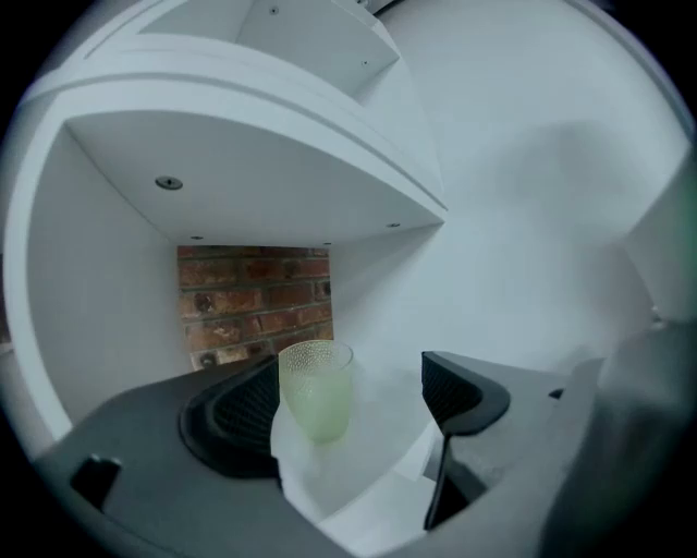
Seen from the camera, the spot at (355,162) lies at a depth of 70 mm.
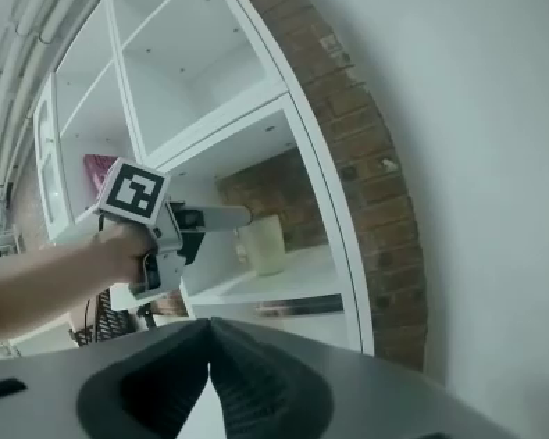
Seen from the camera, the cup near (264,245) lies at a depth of 353 mm.
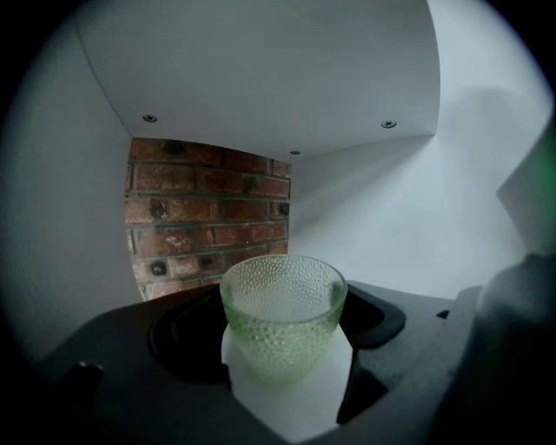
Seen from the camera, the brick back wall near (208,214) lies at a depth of 243 mm.
